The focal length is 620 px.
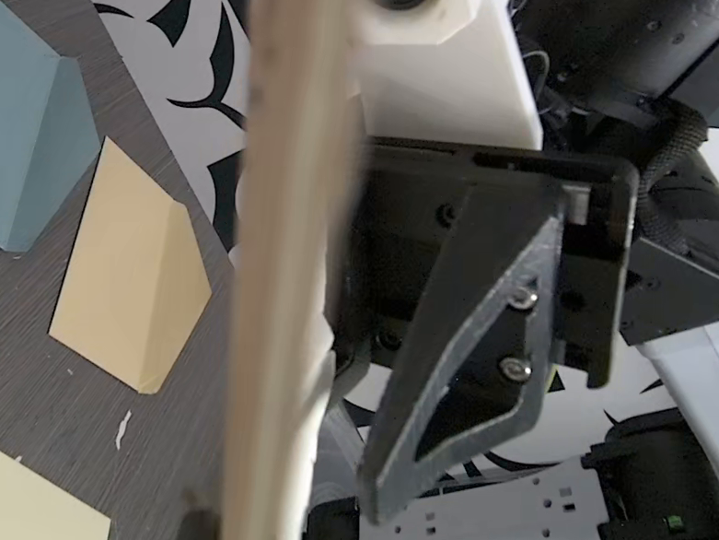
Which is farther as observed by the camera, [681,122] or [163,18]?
[163,18]

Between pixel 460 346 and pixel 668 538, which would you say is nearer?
pixel 460 346

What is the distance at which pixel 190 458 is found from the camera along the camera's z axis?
1.949 feet

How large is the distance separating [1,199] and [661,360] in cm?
44.5

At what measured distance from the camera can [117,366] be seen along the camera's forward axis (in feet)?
1.74

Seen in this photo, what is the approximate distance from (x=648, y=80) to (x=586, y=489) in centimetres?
32.8

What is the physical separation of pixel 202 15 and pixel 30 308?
1.282 ft

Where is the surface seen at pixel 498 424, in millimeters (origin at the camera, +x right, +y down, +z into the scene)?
(32, 36, 176)

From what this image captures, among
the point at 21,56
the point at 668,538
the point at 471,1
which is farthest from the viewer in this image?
the point at 21,56

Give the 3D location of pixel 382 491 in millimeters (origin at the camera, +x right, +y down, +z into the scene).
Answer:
(3, 40, 133)

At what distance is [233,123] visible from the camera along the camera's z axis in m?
0.74

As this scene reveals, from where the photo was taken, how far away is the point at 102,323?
525 millimetres

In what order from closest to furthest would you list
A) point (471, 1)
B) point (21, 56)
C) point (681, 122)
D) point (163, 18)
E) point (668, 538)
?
1. point (471, 1)
2. point (681, 122)
3. point (668, 538)
4. point (21, 56)
5. point (163, 18)

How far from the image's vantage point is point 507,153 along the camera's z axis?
186 millimetres

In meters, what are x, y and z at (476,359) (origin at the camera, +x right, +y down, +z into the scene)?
(0.028, 0.021, 0.181)

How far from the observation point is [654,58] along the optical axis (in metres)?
0.22

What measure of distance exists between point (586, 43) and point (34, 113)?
1.533 ft

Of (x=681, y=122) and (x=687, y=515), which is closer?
(x=681, y=122)

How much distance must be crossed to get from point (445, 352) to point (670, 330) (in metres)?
0.18

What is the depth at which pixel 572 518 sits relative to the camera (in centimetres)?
47.7

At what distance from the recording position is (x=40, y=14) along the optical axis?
54.2cm

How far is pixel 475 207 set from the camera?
0.537 feet

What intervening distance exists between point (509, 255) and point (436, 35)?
0.05 metres
